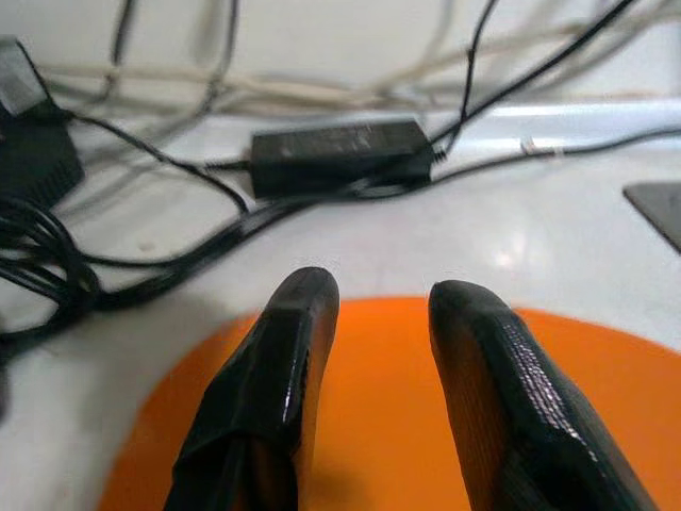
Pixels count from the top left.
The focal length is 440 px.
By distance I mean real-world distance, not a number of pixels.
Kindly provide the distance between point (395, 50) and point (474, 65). 6.1 cm
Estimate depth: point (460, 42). 32.8 cm
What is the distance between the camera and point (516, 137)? 36.8 cm
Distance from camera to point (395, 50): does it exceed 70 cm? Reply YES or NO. NO
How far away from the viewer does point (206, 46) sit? 33.9 cm
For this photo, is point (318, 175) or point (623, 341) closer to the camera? point (623, 341)
